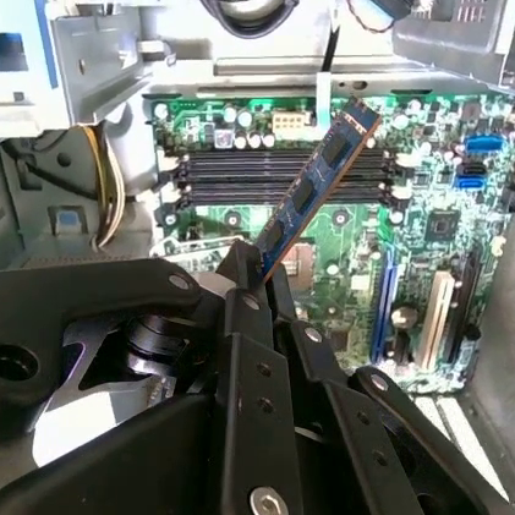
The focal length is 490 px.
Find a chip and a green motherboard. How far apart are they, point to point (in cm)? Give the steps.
Chip: at (443, 222), depth ≈ 33.7 cm
Green motherboard: at (390, 268), depth ≈ 34.6 cm
Gap in the image plane ≈ 4.7 cm
Depth gap = 34.6 - 33.7 = 0.9 cm
Distance = √(gap in the image plane² + depth gap²) = √(4.7² + 0.9²) = 4.8 cm
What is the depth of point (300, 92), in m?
0.303
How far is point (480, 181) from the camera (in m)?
0.315
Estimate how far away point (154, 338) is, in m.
0.106
